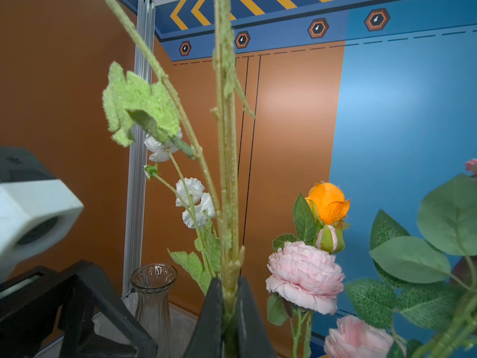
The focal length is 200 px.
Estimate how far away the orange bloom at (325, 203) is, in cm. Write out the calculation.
Real size ≈ 4.5 cm
Edge pixels: (317, 212), (341, 190)
Size in pixels = sqrt((341 - 317)^2 + (212 - 190)^2) = 33 px
Depth = focal length * real size / size in pixels = 200 * 4.5 / 33 = 27.3 cm
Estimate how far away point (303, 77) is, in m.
0.513
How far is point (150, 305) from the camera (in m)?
0.421
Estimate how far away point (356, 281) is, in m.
0.146
